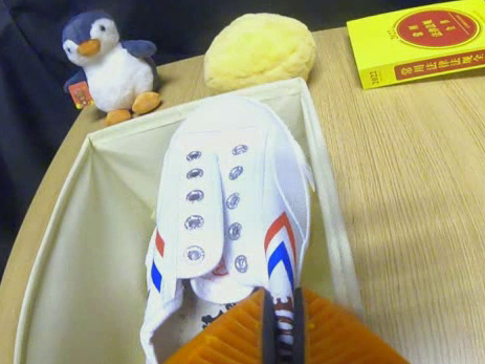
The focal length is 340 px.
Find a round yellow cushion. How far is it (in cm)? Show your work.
Position in the image: (258, 51)
Edges: (204, 57), (314, 42)
Apparent size = √((314 − 204)² + (57 − 42)²) = 111 px
True size ≈ 15.9 cm
Depth = focal length × true size / apparent size = 340 × 15.9 / 111 = 48.7 cm
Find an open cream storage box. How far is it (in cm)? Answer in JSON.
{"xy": [74, 264], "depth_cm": 21.9}
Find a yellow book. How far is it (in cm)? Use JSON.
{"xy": [434, 41], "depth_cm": 45.0}
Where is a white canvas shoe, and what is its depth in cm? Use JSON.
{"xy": [227, 201], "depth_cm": 16.4}
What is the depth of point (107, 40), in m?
0.495
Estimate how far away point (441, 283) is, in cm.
26.5
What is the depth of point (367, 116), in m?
0.446
